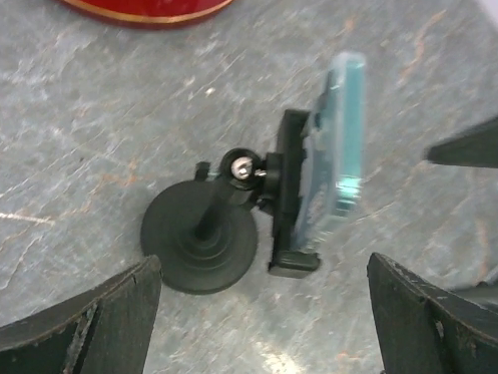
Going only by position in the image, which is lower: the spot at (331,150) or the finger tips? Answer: the finger tips
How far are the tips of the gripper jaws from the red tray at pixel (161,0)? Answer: 41.6 cm
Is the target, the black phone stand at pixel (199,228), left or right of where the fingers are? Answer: left
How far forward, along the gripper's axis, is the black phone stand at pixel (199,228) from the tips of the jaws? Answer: 13.8 cm
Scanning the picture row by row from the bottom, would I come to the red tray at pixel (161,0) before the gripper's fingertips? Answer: no
